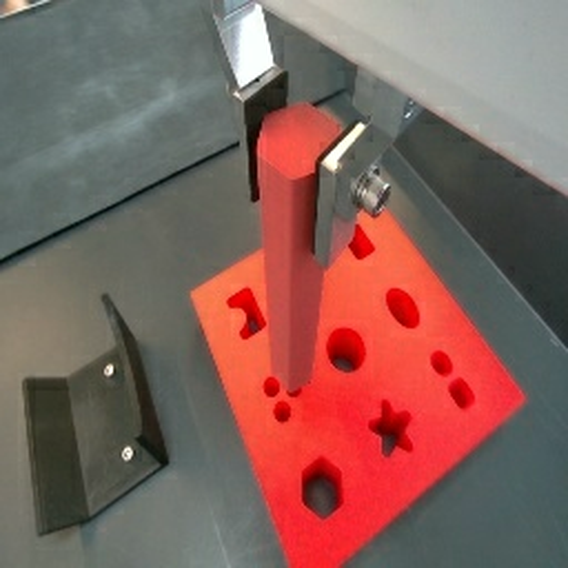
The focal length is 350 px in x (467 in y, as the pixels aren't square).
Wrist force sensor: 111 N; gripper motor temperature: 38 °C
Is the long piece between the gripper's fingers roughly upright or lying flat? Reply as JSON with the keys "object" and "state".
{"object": "long piece in gripper", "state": "upright"}
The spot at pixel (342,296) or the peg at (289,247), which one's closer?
peg at (289,247)
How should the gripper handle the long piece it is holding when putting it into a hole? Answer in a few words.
Align it with the matching hole, then lower gently.
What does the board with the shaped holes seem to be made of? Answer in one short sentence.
It seems to be made of plastic.
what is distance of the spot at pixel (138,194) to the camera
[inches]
19.4
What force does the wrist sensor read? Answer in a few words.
111 N
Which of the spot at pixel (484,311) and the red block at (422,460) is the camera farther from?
spot at pixel (484,311)
